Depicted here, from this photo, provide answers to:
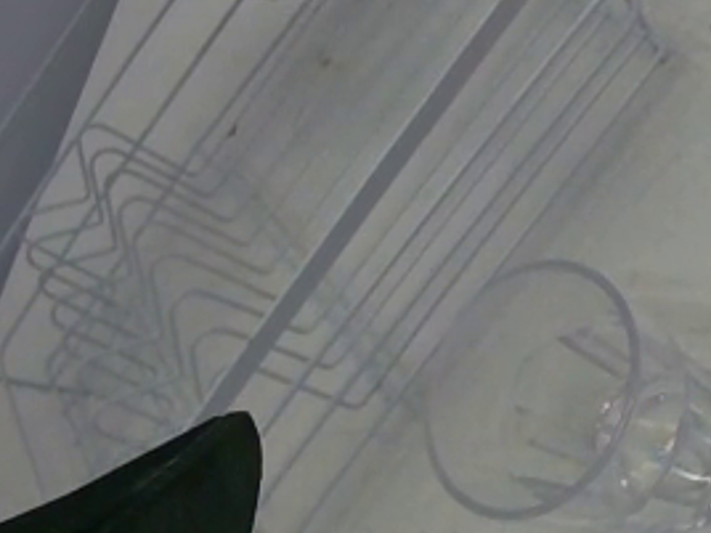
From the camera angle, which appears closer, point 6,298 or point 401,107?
point 401,107

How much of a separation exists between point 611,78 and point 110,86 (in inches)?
18.02

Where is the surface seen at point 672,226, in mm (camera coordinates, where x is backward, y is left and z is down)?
(-405, -127, -16)

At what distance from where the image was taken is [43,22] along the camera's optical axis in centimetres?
88.4

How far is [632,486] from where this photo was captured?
37.5 cm

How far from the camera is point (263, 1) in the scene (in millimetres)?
716

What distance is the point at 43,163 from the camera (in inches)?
35.02

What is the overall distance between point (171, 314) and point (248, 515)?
1.677 ft

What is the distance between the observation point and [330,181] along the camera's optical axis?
0.587 metres

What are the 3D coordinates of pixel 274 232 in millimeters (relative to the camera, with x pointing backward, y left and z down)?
(-608, 43, -19)

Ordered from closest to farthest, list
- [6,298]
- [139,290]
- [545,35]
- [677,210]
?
[677,210] < [545,35] < [139,290] < [6,298]

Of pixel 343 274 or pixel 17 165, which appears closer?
pixel 343 274

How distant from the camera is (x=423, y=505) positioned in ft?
1.471

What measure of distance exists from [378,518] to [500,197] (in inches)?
6.12

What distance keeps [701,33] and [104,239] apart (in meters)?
0.453

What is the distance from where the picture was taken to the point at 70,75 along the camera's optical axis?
896mm

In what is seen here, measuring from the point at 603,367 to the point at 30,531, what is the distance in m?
0.324

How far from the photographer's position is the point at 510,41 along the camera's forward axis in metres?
0.521

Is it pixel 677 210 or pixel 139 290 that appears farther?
pixel 139 290

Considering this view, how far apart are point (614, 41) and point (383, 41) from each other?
168 millimetres

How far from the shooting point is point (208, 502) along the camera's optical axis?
135 millimetres

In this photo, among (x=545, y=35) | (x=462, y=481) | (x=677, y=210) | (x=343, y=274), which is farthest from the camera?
(x=343, y=274)

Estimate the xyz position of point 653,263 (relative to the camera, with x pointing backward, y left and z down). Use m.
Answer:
(-0.405, -0.119, -0.001)
